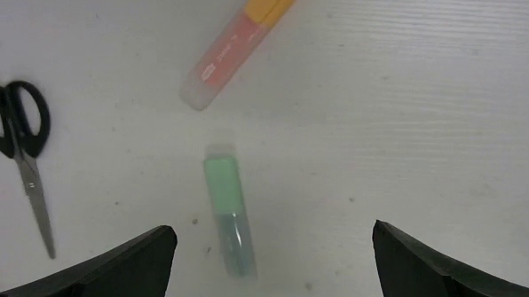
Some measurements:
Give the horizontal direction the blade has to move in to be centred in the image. right
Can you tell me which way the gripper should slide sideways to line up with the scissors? left
